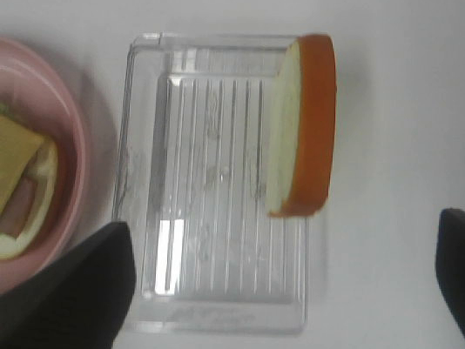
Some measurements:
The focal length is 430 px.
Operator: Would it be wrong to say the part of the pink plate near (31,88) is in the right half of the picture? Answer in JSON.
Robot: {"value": "yes"}
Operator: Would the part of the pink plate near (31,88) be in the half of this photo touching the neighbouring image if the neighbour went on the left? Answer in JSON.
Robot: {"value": "yes"}
